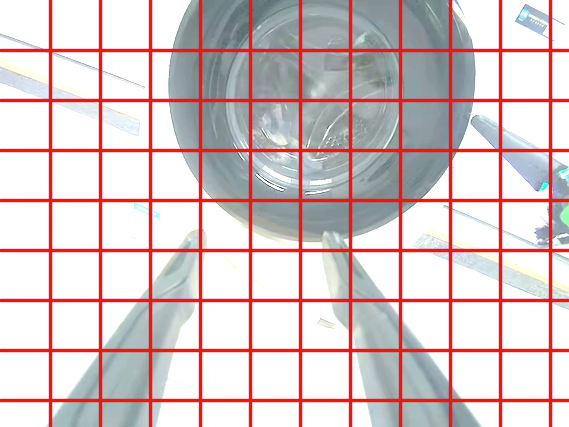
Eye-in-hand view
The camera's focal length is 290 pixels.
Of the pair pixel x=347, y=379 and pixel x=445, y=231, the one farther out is pixel x=445, y=231.
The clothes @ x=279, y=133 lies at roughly 58 cm from the camera.
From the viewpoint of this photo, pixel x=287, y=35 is 48 cm away.
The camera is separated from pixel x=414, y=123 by 47 cm.
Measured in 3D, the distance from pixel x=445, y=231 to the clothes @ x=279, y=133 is 108 cm.
